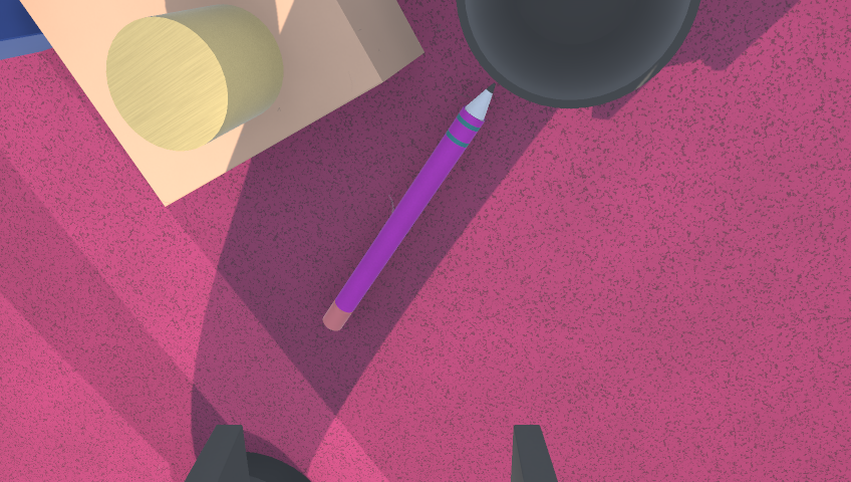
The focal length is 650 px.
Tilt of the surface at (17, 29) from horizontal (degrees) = 90
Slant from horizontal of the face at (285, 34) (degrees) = 0
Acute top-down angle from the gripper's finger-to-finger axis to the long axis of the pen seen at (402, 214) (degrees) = 58
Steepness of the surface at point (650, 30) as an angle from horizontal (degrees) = 77
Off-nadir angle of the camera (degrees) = 28
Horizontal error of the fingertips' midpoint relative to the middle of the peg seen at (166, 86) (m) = 0.10
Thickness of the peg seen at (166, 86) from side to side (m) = 0.04
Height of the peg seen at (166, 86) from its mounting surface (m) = 0.04
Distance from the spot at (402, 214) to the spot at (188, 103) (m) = 0.12
